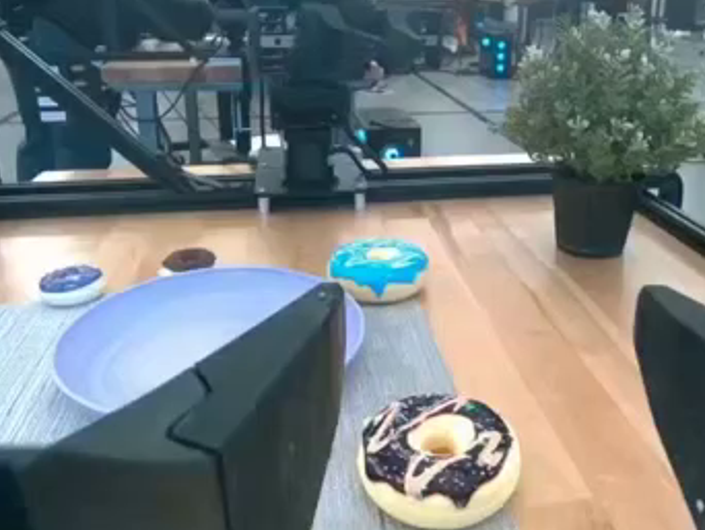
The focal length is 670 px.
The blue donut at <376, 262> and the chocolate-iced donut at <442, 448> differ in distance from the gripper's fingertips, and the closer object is the chocolate-iced donut.
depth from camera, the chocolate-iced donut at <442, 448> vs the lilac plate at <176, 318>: closer
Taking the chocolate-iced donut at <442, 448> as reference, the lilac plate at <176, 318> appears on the left side in the photo.
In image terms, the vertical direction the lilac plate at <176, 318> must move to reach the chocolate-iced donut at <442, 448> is down.
